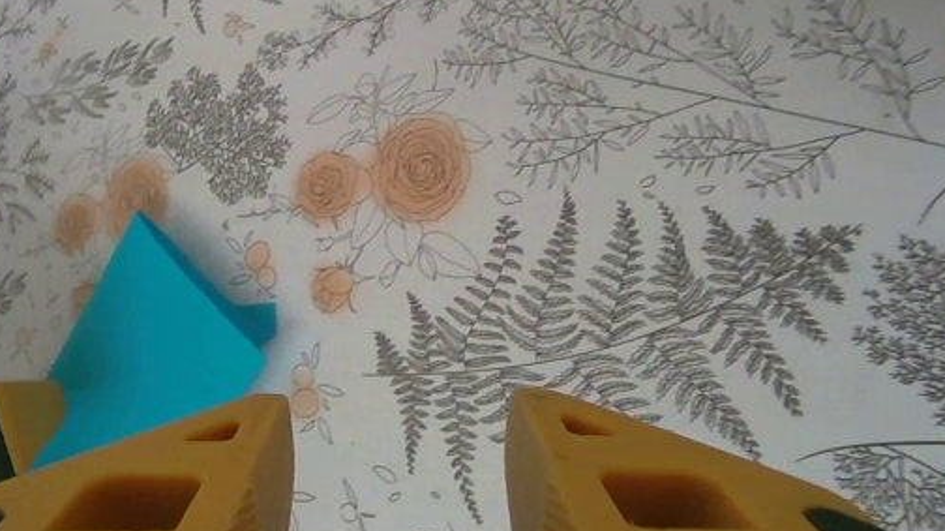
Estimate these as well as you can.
[request] How far apart sideways are the gripper tips and the paper at (158, 338), and in what direction? Reply in plain English.
[reply] About 9.8 cm to the left, I think.
[request] Distance the end effector must still advance to draw level with the paper at (158, 338)? Reply in plain English.
[reply] 17.1 cm forward.
